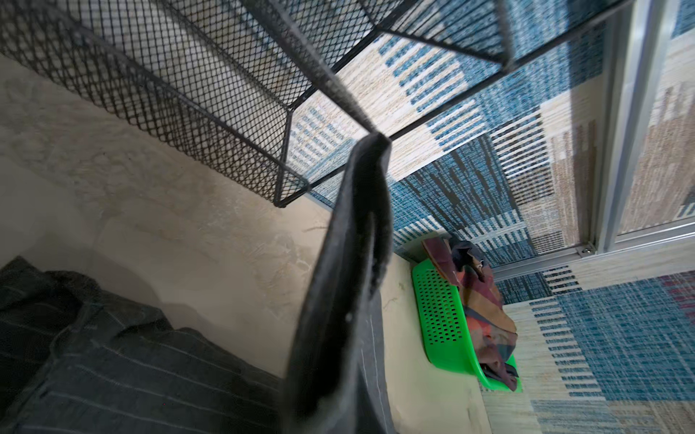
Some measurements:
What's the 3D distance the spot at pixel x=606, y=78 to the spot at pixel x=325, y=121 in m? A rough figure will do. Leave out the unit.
0.31
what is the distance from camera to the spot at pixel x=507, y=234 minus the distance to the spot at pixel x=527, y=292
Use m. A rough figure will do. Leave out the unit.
-0.11
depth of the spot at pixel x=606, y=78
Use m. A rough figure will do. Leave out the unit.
0.26
